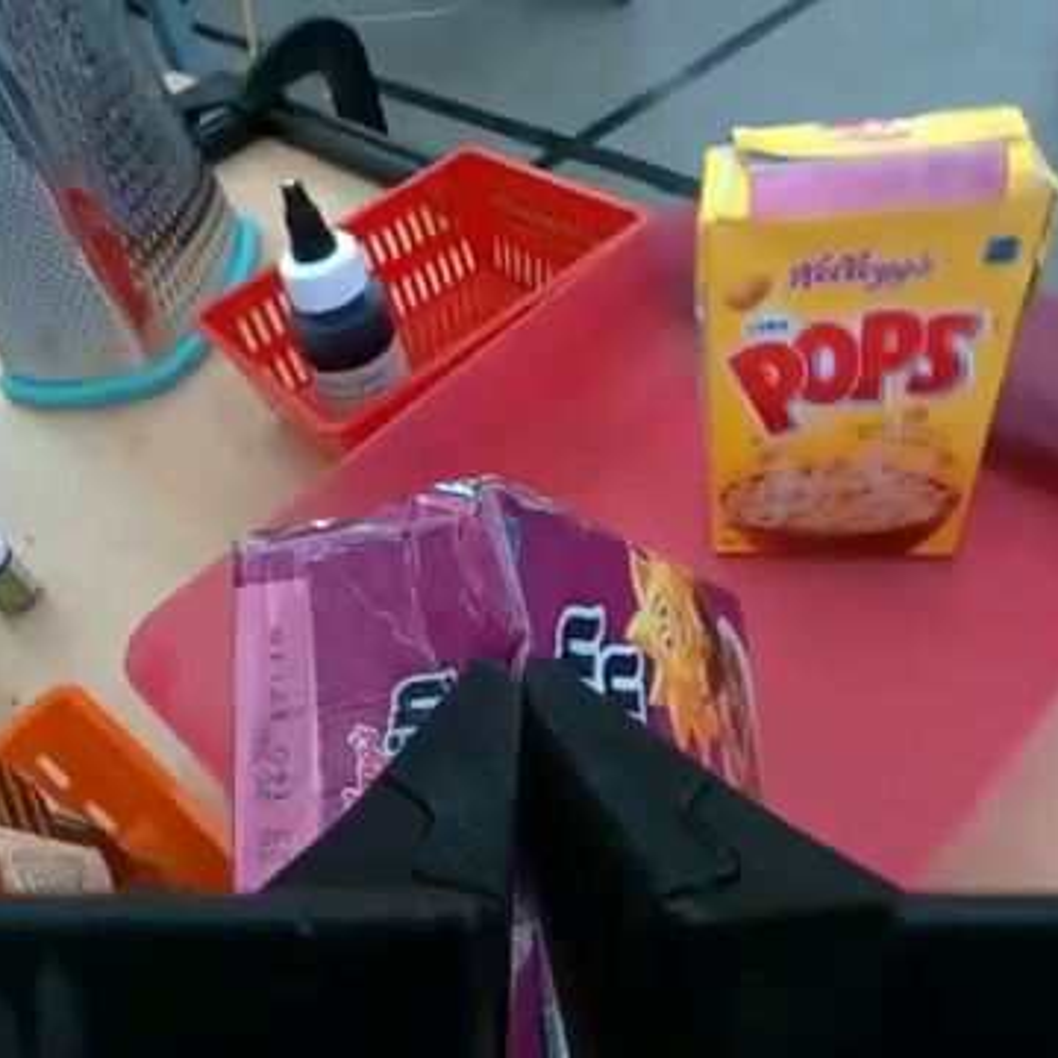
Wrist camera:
Q1. How distant is the pink tray near (918, 650) from the orange tray near (89, 765) (centimeters)? Roughly is fine. Use a full sentence.
A1. The orange tray near (89, 765) and the pink tray near (918, 650) sit about 24 centimeters from each other.

Q2. Do you know how wide the box near (871, 218) is (centimeters)? Roughly is fine. Use a full sentence.
A2. Side to side, the width of the box near (871, 218) is about 8 centimeters.

Q3. What's the range from the camera to the pink tray near (918, 650) (centimeters)? Roughly is fine. Use a full sentence.
A3. The pink tray near (918, 650) has a depth from the camera of 28 centimeters.

